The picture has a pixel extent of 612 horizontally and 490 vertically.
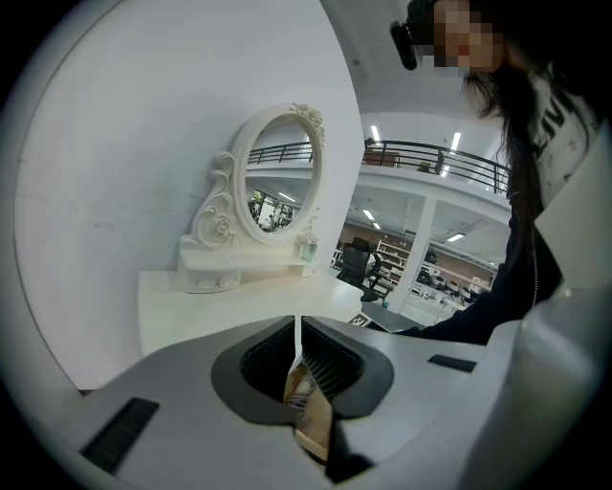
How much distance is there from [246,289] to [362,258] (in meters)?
1.93

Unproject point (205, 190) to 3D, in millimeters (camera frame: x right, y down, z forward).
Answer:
(-325, -177, 406)

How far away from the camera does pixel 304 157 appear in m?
0.72

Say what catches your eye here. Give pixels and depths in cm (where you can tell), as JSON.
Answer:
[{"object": "mezzanine railing", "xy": [430, 158]}, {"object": "partition wall", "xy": [144, 144]}, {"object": "office chair", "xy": [356, 261], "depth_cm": 205.8}, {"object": "oval mirror", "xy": [282, 173]}]

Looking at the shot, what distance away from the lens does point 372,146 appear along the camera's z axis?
301.5cm

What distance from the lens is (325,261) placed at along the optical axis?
1279 millimetres

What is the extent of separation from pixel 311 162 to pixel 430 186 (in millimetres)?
2816

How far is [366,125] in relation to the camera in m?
3.51

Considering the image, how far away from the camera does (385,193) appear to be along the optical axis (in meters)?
2.88

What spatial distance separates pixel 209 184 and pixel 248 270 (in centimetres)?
31.7

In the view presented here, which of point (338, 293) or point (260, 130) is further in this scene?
point (338, 293)

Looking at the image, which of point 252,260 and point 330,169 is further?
point 330,169

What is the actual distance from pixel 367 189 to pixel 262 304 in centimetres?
342.2

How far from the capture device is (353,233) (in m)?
5.27

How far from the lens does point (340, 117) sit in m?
0.78

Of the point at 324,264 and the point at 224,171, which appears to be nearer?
the point at 224,171

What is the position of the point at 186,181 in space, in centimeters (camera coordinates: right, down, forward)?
(-36.7, -19.9, 35.9)

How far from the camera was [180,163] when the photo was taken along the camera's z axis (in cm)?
32.3
